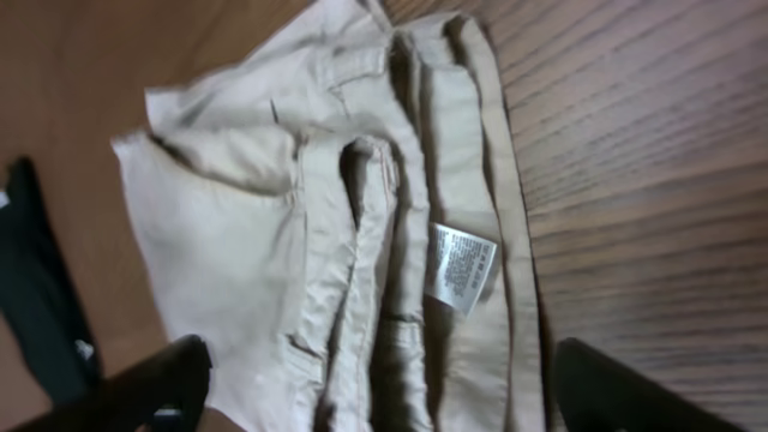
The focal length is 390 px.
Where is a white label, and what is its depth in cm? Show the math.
Position in the image: (462, 251)
Edges: (431, 262), (486, 280)
Apparent span = sqrt((486 - 431)^2 + (280 - 262)^2) = 58 px
Physical span ≈ 2.9 cm
Depth = focal length * physical span / apparent span = 390 * 2.9 / 58 = 19.5 cm
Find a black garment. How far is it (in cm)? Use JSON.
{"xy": [39, 301], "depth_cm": 62.0}
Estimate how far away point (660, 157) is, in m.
0.152
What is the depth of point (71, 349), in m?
0.585
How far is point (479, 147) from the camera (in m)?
0.193
